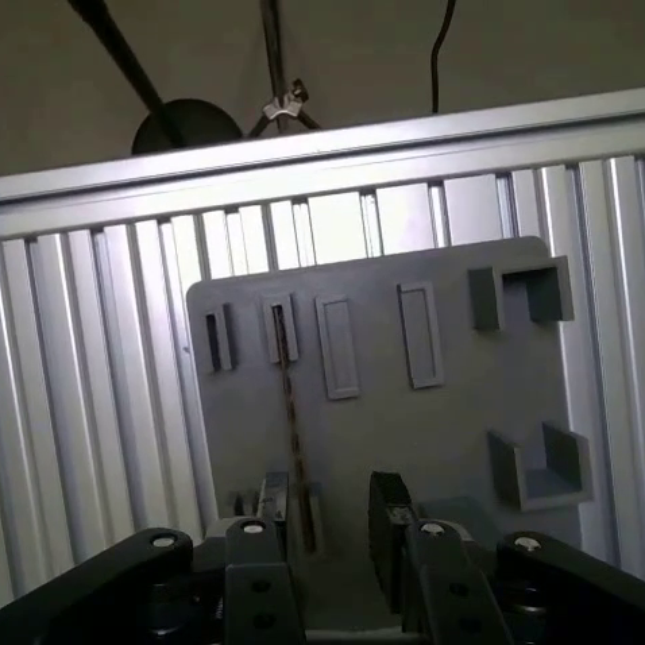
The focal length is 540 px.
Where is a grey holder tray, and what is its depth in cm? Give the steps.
Pixel: (427, 371)
Edges: (212, 465), (566, 415)
Size in the image = sqrt((566 - 212)^2 + (465 - 415)^2) = 358 px
Physical size ≈ 20.7 cm
Distance from the camera = focal length * physical size / size in the image = 540 * 20.7 / 358 = 31.2 cm
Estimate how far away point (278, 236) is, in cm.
30.9
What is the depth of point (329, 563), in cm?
31.2
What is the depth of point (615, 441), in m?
0.31
